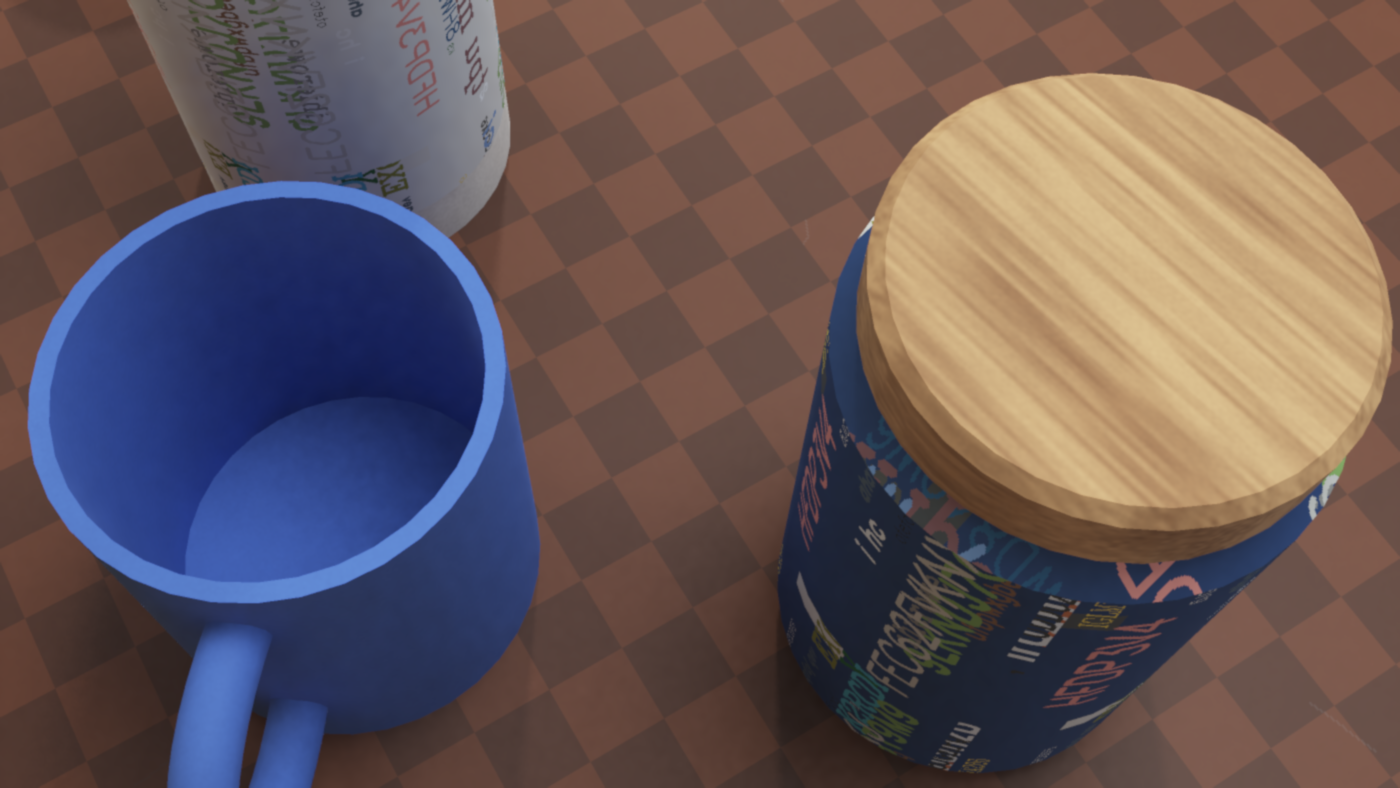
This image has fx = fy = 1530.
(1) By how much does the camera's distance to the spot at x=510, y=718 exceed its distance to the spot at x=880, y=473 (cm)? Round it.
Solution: around 9 cm
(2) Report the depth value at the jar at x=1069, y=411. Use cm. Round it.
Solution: around 18 cm
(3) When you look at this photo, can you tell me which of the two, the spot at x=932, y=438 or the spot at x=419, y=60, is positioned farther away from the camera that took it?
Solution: the spot at x=419, y=60
